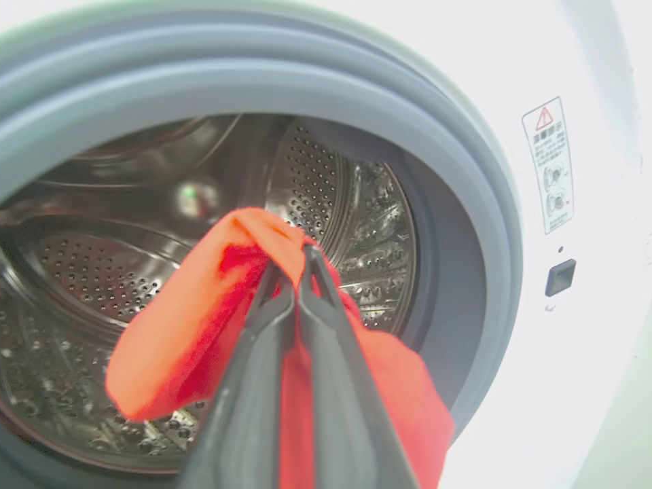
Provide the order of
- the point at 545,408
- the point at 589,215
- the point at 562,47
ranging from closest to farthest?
the point at 562,47 → the point at 589,215 → the point at 545,408

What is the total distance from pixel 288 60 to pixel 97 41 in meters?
0.055

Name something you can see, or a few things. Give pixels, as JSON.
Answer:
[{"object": "drum", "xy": [96, 272]}]

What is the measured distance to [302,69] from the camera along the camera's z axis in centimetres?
11.0

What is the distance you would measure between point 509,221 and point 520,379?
0.145m

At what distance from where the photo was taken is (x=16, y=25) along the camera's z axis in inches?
3.00

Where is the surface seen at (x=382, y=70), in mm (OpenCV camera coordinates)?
(21, -64, 123)

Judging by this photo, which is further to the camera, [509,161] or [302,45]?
[509,161]

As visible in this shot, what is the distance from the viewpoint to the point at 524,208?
18.9cm

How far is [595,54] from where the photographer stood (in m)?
0.155

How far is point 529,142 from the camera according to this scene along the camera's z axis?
168 millimetres

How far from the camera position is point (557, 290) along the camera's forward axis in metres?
0.230

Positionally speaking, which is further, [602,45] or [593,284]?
[593,284]

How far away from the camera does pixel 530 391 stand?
27.5 centimetres

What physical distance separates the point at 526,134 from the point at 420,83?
0.223ft

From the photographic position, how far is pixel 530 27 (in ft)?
0.453

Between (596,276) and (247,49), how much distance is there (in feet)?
0.854

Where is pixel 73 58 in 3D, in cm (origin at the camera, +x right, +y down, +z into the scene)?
(-6.9, -5.1, 8.4)
